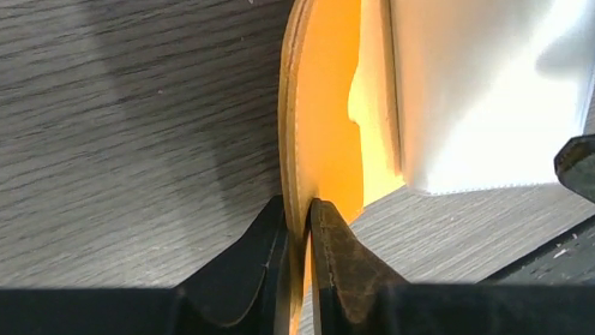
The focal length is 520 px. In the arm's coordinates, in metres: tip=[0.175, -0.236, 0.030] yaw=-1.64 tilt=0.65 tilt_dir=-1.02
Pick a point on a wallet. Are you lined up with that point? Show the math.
Wallet: at (338, 108)
Spot straight below the gripper: (267, 177)
Gap right in the picture ≈ 0.015 m
Gap up in the picture ≈ 0.026 m
Picture right, in the arm's axes = (cos(yaw), sin(yaw)) = (cos(-1.64), sin(-1.64)) = (-0.069, -0.998)
Picture up, in the arm's axes = (-sin(yaw), cos(yaw)) = (0.998, -0.069)
Move = gap right × picture right + gap up × picture up = 0.015 × (-0.069, -0.998) + 0.026 × (0.998, -0.069) = (0.025, -0.017) m
Target = tip + move = (0.175, -0.236) + (0.025, -0.017) = (0.200, -0.253) m
Length of the move = √(0.025² + (-0.017)²) = 0.030 m
Lined up (within 0.02 m)? 0.030 ≥ 0.02, so no
